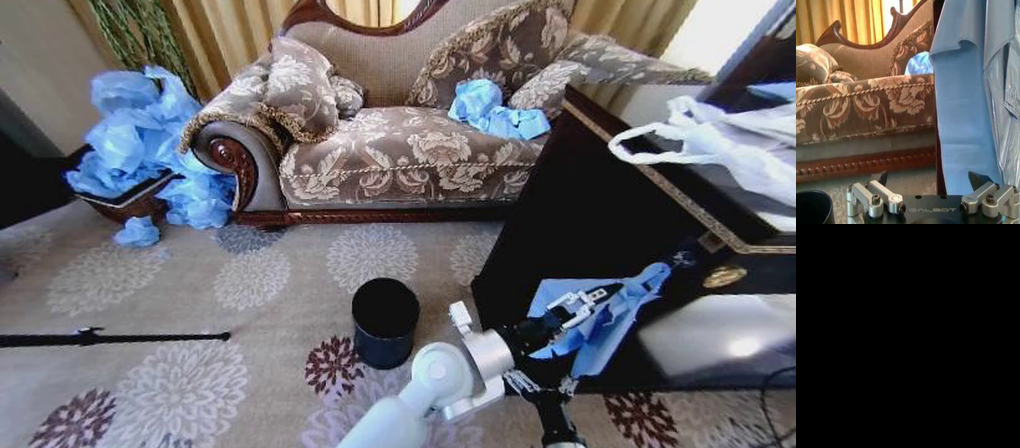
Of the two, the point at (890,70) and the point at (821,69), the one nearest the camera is the point at (821,69).
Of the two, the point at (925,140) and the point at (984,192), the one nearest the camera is the point at (984,192).
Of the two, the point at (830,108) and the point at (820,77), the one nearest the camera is the point at (830,108).
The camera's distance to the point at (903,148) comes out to 99 cm.
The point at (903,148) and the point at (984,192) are 86 cm apart.
